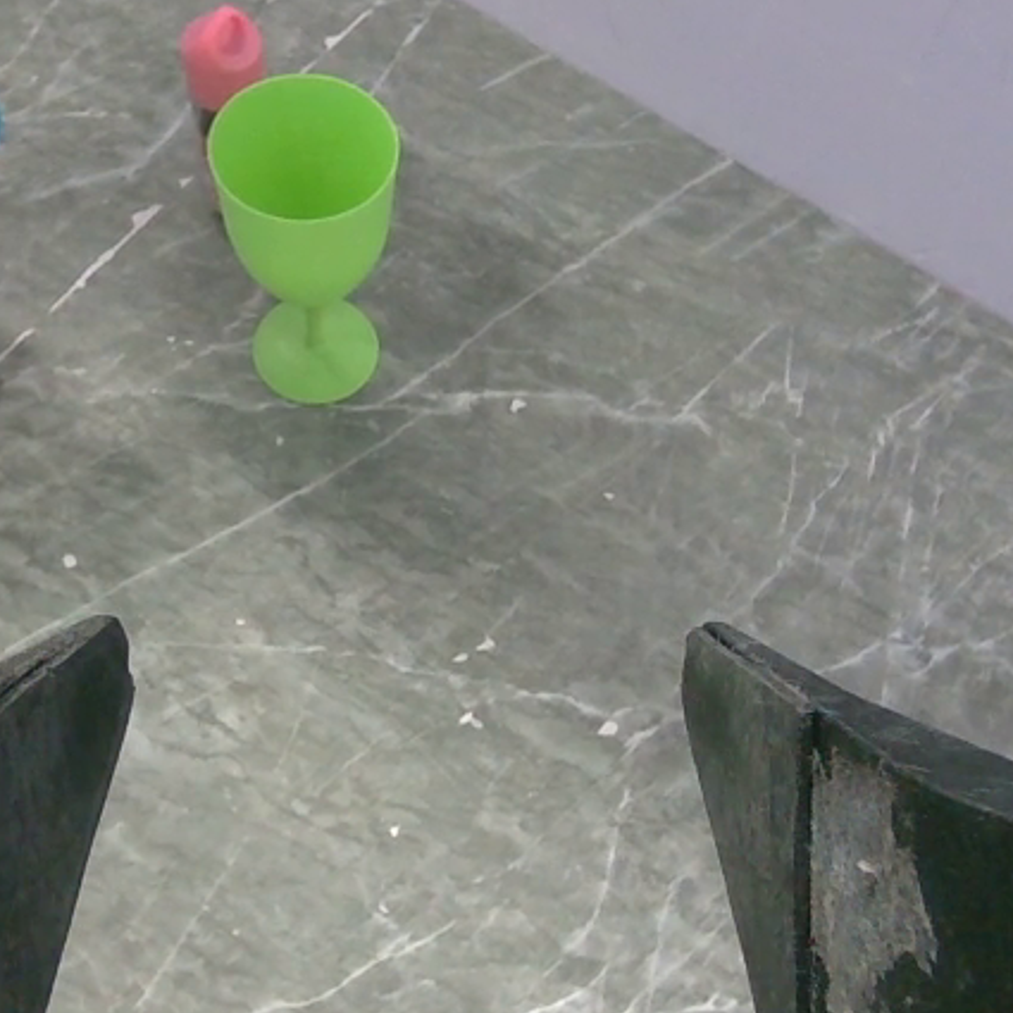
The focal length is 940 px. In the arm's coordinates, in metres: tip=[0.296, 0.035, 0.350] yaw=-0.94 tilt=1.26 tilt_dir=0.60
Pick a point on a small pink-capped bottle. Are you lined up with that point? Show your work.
Small pink-capped bottle: at (220, 41)
Where the gripper would land if it went straight down: (380, 809)
Error right in the image ≈ -0.093 m
Error up in the image ≈ 0.361 m
Image right, in the arm's axes = (cos(yaw), sin(yaw)) = (cos(-0.94), sin(-0.94)) = (0.590, -0.808)
Image up, in the arm's axes = (-sin(yaw), cos(yaw)) = (0.808, 0.590)
Move = error right · image right + error up · image up = -0.093 · (0.590, -0.808) + 0.361 · (0.808, 0.590) = (0.237, 0.288) m
New position = tip + move = (0.296, 0.035) + (0.237, 0.288) = (0.533, 0.323) m
Length of the move = √(0.237² + 0.288²) = 0.373 m
Lined up (within 0.02 m)? 0.373 ≥ 0.02, so no
